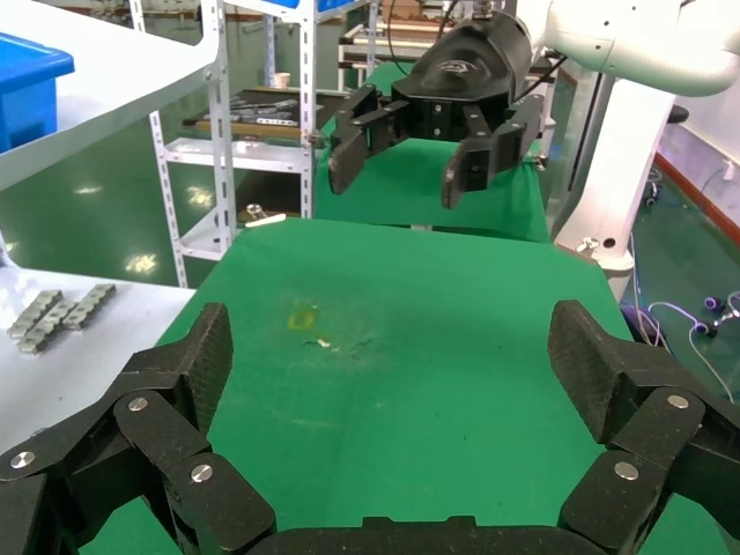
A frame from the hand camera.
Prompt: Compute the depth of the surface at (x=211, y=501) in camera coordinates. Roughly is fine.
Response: 8 cm

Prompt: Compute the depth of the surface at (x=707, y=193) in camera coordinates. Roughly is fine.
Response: 321 cm

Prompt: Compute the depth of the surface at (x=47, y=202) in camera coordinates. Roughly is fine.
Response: 273 cm

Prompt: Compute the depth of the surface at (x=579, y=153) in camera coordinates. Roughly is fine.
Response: 180 cm

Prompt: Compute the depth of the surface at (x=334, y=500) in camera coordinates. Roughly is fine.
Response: 44 cm

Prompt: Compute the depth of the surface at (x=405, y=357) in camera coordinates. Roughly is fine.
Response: 60 cm

